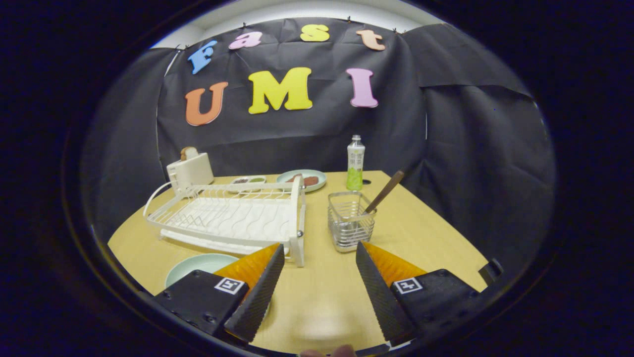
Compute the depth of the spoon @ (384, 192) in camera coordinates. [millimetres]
The camera is 237 mm from the spoon @ (384, 192).
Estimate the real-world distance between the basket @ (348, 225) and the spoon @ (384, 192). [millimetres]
roughly 85 mm
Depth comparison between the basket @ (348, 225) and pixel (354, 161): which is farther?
I'd go with pixel (354, 161).
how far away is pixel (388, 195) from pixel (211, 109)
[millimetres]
Around 997 mm, point to point.
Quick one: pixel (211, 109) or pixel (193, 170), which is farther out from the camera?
The more distant is pixel (211, 109).
